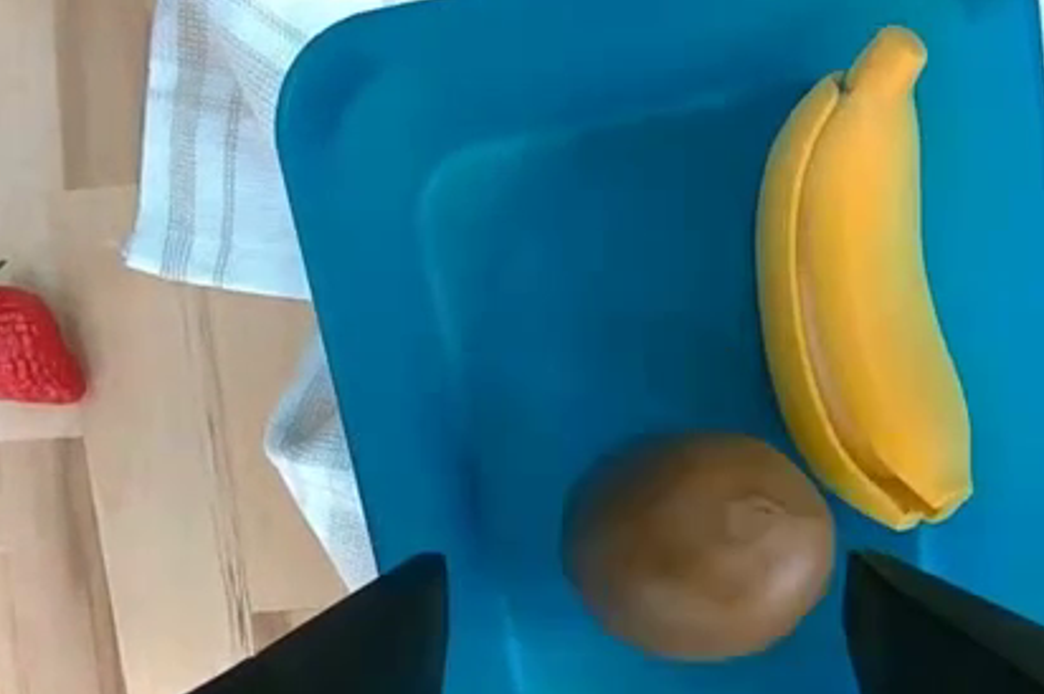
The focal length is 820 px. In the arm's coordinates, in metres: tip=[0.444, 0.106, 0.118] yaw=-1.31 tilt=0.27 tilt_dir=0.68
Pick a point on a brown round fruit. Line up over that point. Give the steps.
Brown round fruit: at (703, 545)
Where the gripper would land: (661, 520)
Error right in the picture ~ 0.007 m
Error up in the picture ~ -0.004 m
Picture right, in the arm's axes = (cos(yaw), sin(yaw)) = (cos(-1.31), sin(-1.31)) = (0.258, -0.966)
Picture up, in the arm's axes = (-sin(yaw), cos(yaw)) = (0.966, 0.258)
Move = error right * picture right + error up * picture up = 0.007 * (0.258, -0.966) + (-0.004) * (0.966, 0.258) = (-0.002, -0.008) m
New position = tip + move = (0.444, 0.106) + (-0.002, -0.008) = (0.442, 0.098) m
Distance to move = sqrt((-0.002)**2 + (-0.008)**2) = 0.008 m
Lined up to begin with (within 0.02 m)? 0.008 < 0.02, so yes
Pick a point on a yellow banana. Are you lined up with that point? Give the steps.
Yellow banana: at (867, 292)
Where the gripper would land: (661, 520)
Error right in the picture ~ 0.040 m
Error up in the picture ~ 0.043 m
Picture right, in the arm's axes = (cos(yaw), sin(yaw)) = (cos(-1.31), sin(-1.31)) = (0.258, -0.966)
Picture up, in the arm's axes = (-sin(yaw), cos(yaw)) = (0.966, 0.258)
Move = error right * picture right + error up * picture up = 0.040 * (0.258, -0.966) + 0.043 * (0.966, 0.258) = (0.052, -0.028) m
New position = tip + move = (0.444, 0.106) + (0.052, -0.028) = (0.496, 0.078) m
Distance to move = sqrt(0.052**2 + (-0.028)**2) = 0.059 m
Lined up (within 0.02 m)? 0.059 >= 0.02, so no
